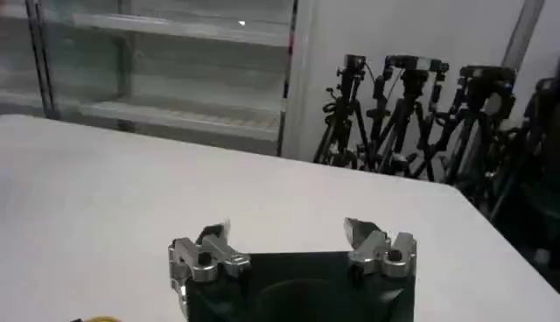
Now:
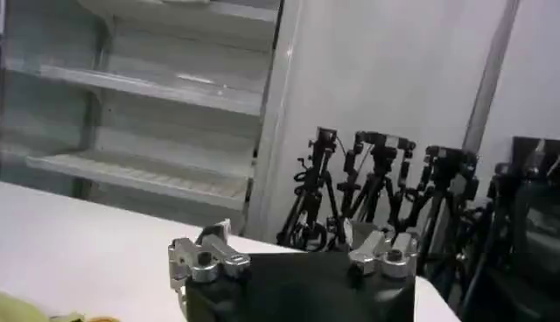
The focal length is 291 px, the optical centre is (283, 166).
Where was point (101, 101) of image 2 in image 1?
[130, 46]
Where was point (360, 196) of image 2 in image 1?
[390, 124]
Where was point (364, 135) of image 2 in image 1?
[394, 59]
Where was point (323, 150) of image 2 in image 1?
[352, 78]
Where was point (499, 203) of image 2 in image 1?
[536, 121]
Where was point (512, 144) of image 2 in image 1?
[558, 58]
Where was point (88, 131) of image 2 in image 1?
[124, 77]
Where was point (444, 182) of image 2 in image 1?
[478, 103]
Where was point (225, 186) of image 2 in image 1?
[259, 120]
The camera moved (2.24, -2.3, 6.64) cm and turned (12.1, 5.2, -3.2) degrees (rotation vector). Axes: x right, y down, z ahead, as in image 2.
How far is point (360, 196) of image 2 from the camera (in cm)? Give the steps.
Same point in image 1: (390, 124)
Lens distortion: small
With the camera's turn undone = (390, 124) rotated by (-12.1, -5.2, 3.2) degrees = (361, 191)
Parallax in y = 191 − 196 = -5 px, too small to triangulate
Depth by eye ≈ 126.7 cm
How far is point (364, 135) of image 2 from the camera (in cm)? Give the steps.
Same point in image 1: (394, 59)
Lens distortion: small
With the camera's turn undone = (394, 59) rotated by (-12.1, -5.2, 3.2) degrees = (364, 132)
Parallax in y = 132 − 135 = -3 px, too small to triangulate
Depth by eye ≈ 118.1 cm
